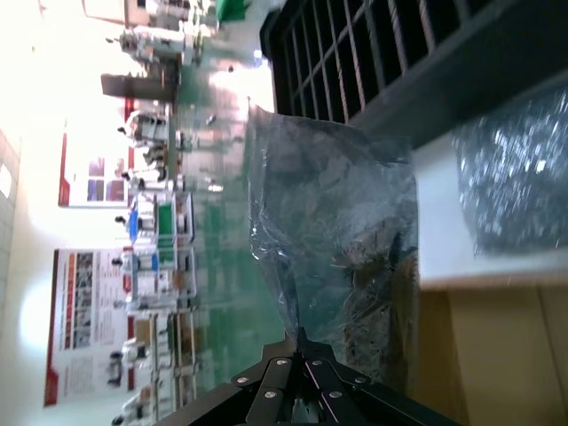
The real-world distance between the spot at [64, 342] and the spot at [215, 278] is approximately 3.3 meters.
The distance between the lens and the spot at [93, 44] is 6.6 meters.
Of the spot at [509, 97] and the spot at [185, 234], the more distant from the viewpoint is the spot at [185, 234].
